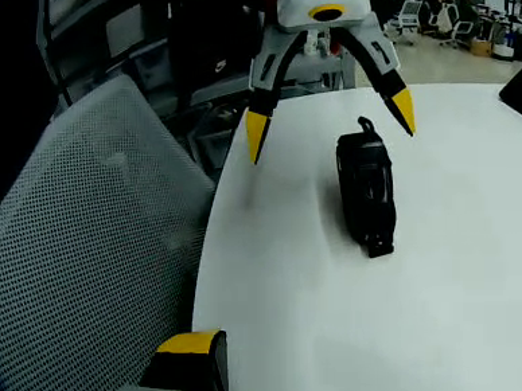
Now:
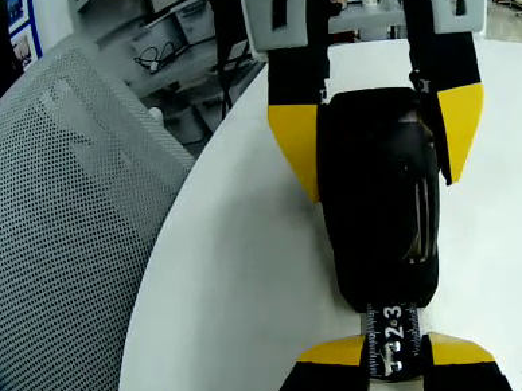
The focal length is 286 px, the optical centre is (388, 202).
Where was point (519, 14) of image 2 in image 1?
[444, 42]
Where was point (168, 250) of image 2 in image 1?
[221, 238]
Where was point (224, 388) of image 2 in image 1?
[290, 300]
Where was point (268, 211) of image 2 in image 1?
[291, 206]
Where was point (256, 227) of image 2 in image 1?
[286, 215]
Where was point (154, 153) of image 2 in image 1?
[187, 177]
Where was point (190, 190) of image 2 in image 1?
[223, 201]
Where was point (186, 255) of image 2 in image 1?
[238, 238]
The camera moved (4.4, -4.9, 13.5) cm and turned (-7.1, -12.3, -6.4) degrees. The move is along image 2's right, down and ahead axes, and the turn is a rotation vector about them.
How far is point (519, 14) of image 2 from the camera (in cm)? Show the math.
Match in image 1: (444, 42)
Lens distortion: too large to triangulate
Depth ≈ 366.7 cm
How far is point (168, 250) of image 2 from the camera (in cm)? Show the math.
Match in image 1: (221, 238)
Lens distortion: too large to triangulate
Depth ≈ 16.3 cm
